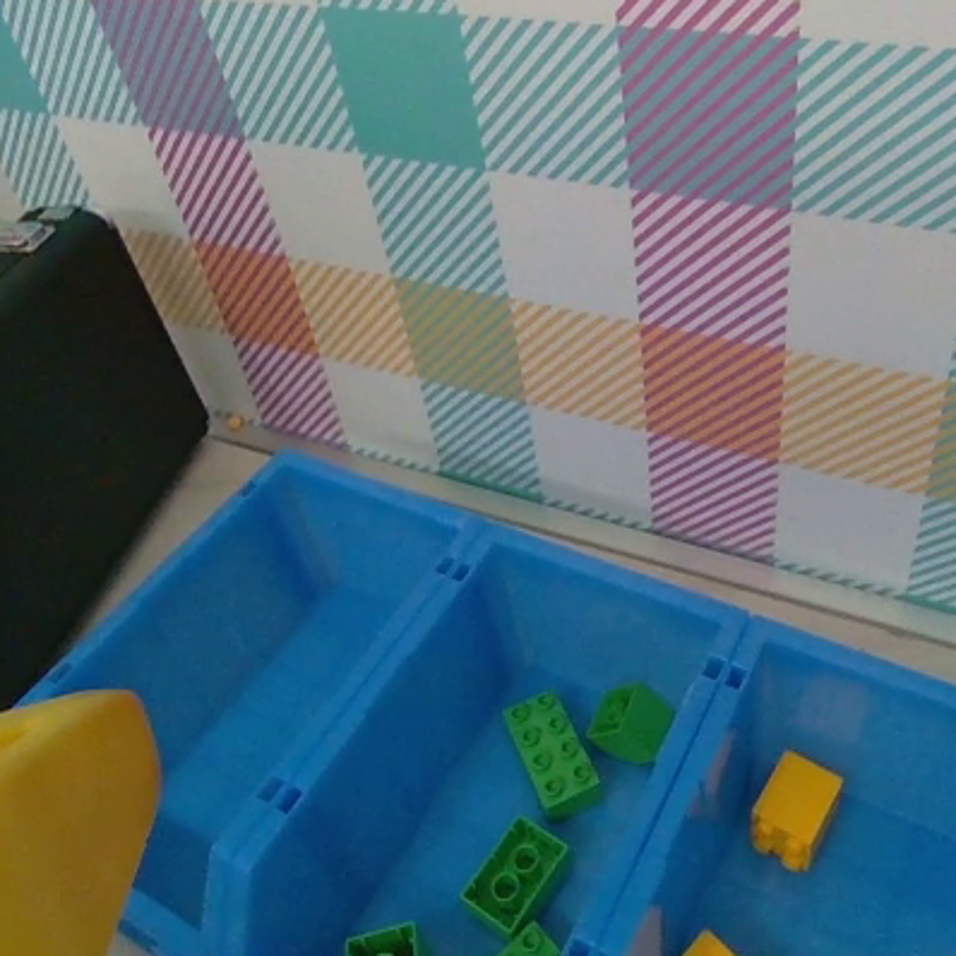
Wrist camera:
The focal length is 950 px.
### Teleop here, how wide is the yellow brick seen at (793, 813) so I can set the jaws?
about 3.3 cm

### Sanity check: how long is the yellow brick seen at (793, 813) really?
about 4.8 cm

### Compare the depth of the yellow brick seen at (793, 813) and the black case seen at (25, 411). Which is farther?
the black case

